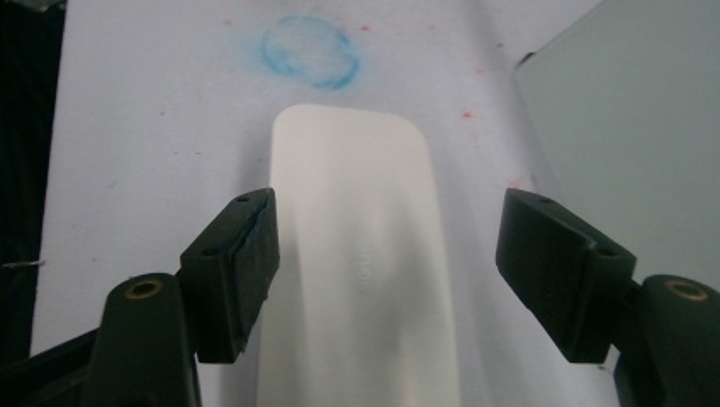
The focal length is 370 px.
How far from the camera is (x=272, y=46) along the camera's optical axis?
0.181 m

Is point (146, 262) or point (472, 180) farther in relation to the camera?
point (472, 180)

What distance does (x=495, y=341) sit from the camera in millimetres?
149

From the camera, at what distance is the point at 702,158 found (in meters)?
0.139

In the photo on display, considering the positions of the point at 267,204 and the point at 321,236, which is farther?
the point at 321,236

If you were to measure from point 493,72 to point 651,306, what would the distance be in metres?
0.178

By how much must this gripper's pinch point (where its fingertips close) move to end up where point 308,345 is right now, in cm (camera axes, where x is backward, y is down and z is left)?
(-2.0, 4.4, 2.7)

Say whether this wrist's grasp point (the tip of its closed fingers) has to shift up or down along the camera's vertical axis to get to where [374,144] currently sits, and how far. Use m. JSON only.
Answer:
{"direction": "up", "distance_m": 0.034}

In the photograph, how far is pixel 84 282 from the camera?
125 mm

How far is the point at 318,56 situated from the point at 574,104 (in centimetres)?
12.8

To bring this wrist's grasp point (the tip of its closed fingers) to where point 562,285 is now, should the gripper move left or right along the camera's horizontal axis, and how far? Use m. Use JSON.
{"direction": "right", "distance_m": 0.033}

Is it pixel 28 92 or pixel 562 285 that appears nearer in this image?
pixel 562 285

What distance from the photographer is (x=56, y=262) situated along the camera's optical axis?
0.125 meters

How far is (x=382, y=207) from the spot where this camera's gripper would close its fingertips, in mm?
48

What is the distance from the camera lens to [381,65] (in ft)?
0.632

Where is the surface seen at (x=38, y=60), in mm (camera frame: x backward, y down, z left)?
(-153, -60, 134)

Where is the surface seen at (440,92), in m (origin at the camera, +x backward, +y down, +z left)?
(-0.195, -0.059, -0.043)

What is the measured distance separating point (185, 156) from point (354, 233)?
2.96 inches

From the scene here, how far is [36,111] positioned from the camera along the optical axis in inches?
5.75

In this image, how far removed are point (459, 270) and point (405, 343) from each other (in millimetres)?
39

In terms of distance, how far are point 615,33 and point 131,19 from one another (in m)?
0.220

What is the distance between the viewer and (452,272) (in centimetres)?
15.7

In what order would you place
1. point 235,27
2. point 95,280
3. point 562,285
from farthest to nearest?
point 235,27, point 95,280, point 562,285

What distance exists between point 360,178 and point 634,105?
12.2cm

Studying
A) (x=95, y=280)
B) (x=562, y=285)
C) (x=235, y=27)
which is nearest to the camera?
(x=562, y=285)

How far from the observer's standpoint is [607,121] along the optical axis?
166mm

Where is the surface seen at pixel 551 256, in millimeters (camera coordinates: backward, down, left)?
(-79, 12, -41)
